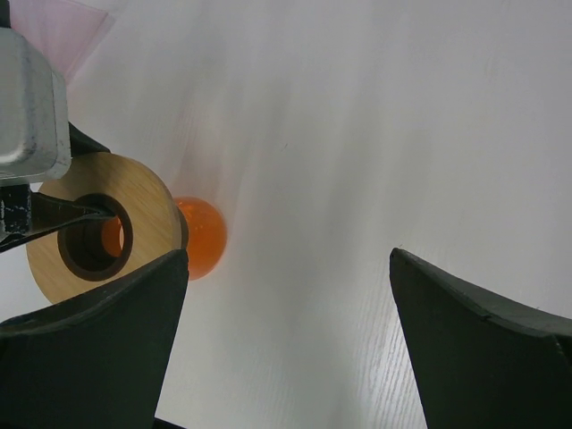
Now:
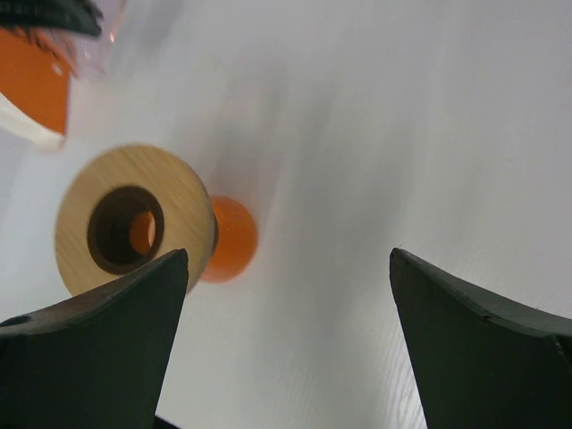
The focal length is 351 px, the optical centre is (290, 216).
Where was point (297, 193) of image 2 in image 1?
[260, 189]
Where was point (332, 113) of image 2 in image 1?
[287, 111]
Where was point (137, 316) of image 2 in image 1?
on the gripper
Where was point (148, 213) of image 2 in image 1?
[117, 219]
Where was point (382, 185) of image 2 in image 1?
[338, 176]
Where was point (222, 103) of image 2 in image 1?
[182, 106]
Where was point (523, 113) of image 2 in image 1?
[460, 102]
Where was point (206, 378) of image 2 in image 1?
[187, 372]
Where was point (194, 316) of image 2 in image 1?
hidden
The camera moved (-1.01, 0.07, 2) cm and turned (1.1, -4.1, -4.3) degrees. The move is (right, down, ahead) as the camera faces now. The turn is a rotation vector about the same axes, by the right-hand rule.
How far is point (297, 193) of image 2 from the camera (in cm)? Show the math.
In image 1: (260, 189)
Lens distortion: small
Corrected for the turn = (260, 189) rotated by (-1.1, 4.1, 4.3) degrees = (287, 195)
Shift in x = 287 - 297 = -10 px
Pixels from centre = 287 - 290 = -3 px
Depth = (focal length * move right - pixels from centre * move ahead) / shift = (351 * (-1.01) - (-3) * 2) / (-10) = (-354.51 - (-6)) / (-10) = -348.51 / (-10) = 34.9 cm
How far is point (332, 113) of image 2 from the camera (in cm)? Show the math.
In image 1: (287, 111)
Lens distortion: small
Corrected for the turn = (287, 111) rotated by (-1.1, 4.1, 4.3) degrees = (320, 119)
Shift in x = 320 - 332 = -12 px
Pixels from centre = 320 - 290 = 30 px
Depth = (focal length * move right - pixels from centre * move ahead) / shift = (351 * (-1.01) - 30 * 2) / (-12) = (-354.51 - 60) / (-12) = -414.51 / (-12) = 34.5 cm
